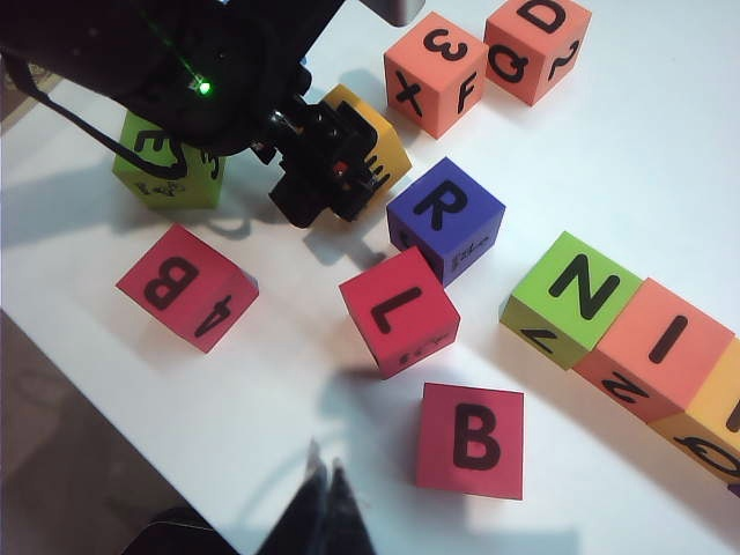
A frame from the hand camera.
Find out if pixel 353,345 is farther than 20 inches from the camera no
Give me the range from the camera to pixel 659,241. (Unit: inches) 14 inches
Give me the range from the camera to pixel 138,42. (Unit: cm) 18 centimetres
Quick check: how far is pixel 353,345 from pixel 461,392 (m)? 0.09 metres
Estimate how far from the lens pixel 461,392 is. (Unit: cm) 27 centimetres
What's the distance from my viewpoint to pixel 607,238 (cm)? 35 centimetres
